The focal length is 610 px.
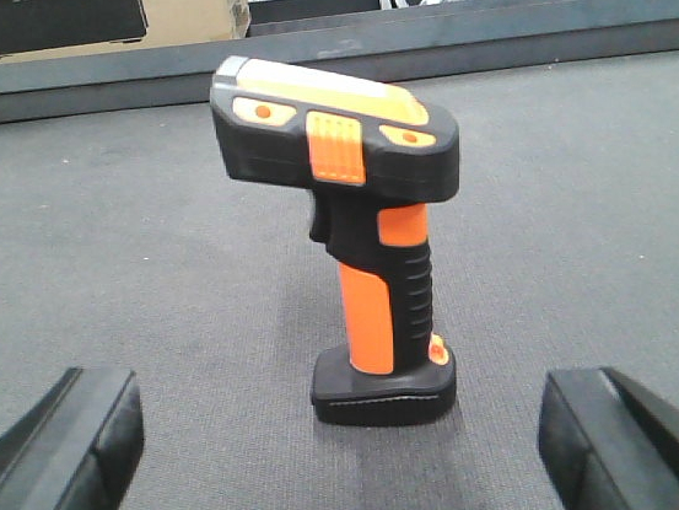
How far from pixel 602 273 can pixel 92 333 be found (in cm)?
34.3

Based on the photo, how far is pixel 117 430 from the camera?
0.095 meters

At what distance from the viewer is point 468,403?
32.2 cm

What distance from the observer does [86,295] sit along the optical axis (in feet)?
1.465

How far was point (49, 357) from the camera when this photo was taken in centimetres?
38.9

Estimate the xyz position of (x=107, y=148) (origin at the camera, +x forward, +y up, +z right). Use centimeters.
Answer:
(71.2, 12.6, -27.3)

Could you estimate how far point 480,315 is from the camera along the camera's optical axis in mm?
386

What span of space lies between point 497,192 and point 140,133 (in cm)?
44.8

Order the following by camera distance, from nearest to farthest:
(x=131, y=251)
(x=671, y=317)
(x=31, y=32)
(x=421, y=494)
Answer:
(x=421, y=494) < (x=671, y=317) < (x=131, y=251) < (x=31, y=32)

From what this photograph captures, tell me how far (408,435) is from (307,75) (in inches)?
7.14

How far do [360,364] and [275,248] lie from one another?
18.8 centimetres

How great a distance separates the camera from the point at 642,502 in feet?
0.254

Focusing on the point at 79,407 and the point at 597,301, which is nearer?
the point at 79,407

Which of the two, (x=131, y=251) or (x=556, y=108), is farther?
(x=556, y=108)

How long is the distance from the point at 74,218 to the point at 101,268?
4.28 inches

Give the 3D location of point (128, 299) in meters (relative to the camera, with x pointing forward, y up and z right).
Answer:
(0.437, -0.032, -0.152)

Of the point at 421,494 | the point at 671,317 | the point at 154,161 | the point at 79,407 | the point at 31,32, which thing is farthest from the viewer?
the point at 31,32

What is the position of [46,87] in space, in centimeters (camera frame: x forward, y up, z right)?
(81.1, 22.4, -39.3)

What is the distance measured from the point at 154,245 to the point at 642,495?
46.7cm

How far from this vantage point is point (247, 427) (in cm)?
32.0

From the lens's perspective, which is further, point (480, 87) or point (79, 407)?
point (480, 87)

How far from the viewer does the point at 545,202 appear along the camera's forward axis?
0.503 m

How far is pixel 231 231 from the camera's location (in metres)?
0.510
